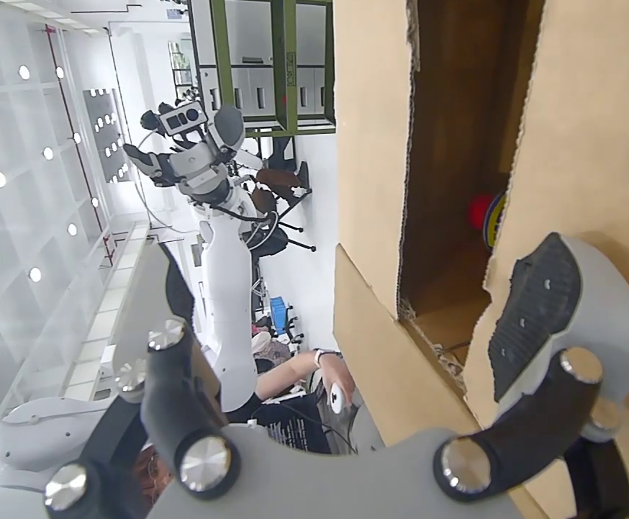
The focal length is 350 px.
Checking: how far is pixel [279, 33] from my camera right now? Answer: Around 5.2 feet.
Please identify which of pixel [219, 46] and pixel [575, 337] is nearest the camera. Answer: Pixel [575, 337].
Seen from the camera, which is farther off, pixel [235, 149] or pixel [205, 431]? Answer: Pixel [235, 149].
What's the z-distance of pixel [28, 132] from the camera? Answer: Around 17.0 feet.
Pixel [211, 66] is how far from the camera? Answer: Around 5.8 feet.
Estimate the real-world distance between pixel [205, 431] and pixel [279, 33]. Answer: Around 6.2 feet.
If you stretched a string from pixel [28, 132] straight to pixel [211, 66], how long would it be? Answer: Around 16.8 feet.
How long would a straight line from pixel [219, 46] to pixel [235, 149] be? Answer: Around 4.8 feet.
